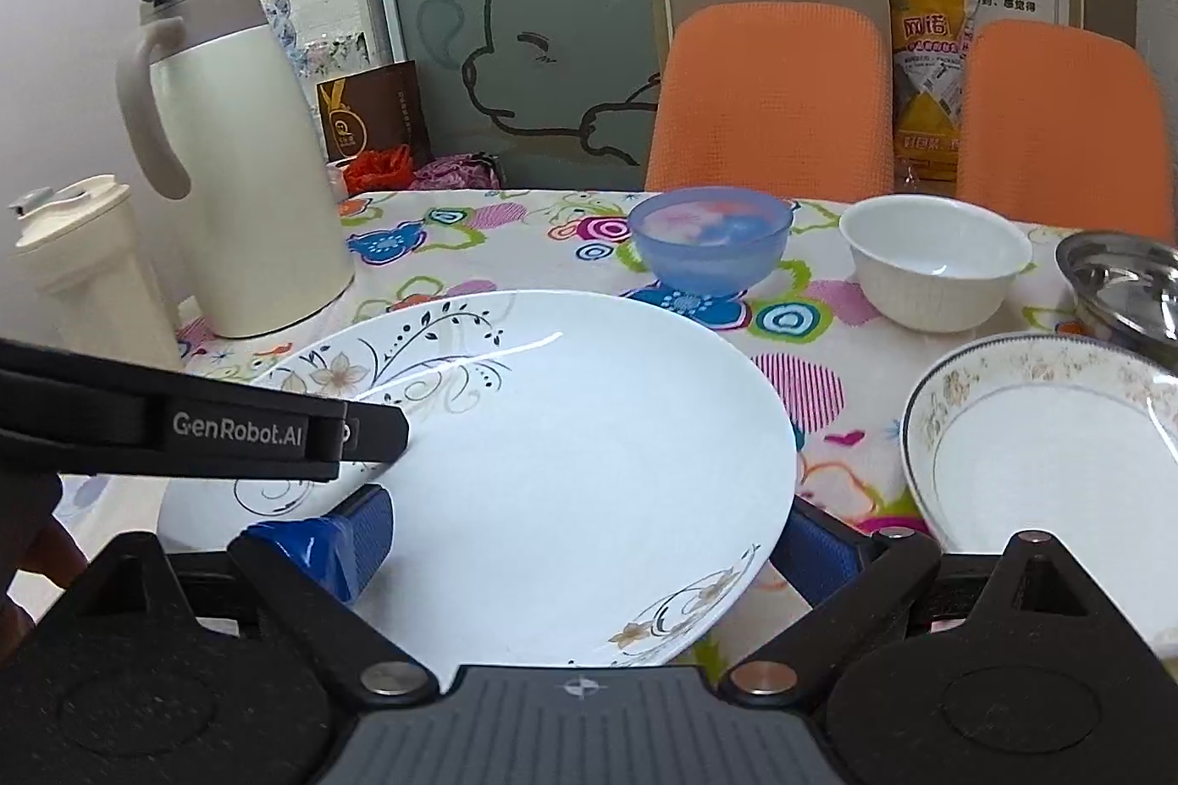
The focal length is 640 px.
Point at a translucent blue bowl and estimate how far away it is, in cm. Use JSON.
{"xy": [718, 221], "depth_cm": 42.4}
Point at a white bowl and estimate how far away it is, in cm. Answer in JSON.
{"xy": [972, 259], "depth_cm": 34.0}
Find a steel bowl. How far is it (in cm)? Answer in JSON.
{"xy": [1118, 271], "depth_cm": 29.1}
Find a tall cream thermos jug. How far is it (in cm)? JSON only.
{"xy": [210, 95], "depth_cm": 33.4}
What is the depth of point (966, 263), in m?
0.345
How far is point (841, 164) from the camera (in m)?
0.815
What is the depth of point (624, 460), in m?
0.164
